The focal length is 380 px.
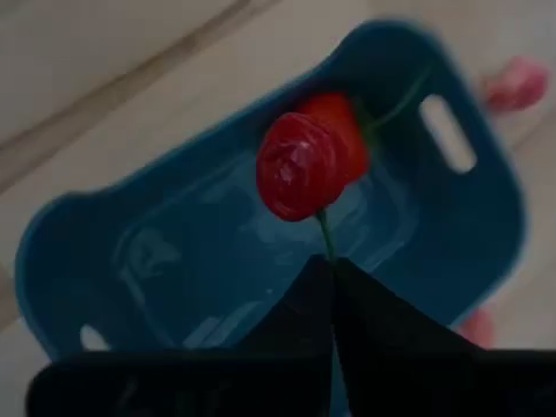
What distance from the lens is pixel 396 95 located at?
0.148m

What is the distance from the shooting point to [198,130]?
169 mm

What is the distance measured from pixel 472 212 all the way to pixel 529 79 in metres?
0.090

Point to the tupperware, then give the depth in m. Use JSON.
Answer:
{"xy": [200, 250], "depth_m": 0.163}

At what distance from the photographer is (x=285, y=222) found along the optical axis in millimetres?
172

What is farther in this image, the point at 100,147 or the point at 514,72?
the point at 514,72

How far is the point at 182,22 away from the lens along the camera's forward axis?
0.170 meters

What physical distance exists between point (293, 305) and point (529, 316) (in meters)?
0.196

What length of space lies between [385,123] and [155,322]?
13.0 cm

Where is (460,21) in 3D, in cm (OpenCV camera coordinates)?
(10.0, -10.3, 20.1)

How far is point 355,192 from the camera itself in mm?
179

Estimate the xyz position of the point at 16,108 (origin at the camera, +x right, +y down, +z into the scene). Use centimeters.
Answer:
(-10.5, -4.0, 15.5)

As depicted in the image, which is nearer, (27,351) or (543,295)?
(27,351)

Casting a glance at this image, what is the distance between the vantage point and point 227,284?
0.166 meters

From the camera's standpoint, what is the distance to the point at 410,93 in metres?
0.143

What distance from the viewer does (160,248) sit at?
160 mm

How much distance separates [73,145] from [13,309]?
70 mm

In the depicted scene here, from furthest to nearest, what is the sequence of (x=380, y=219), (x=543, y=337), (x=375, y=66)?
(x=543, y=337)
(x=380, y=219)
(x=375, y=66)

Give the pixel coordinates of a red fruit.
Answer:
(298,166)
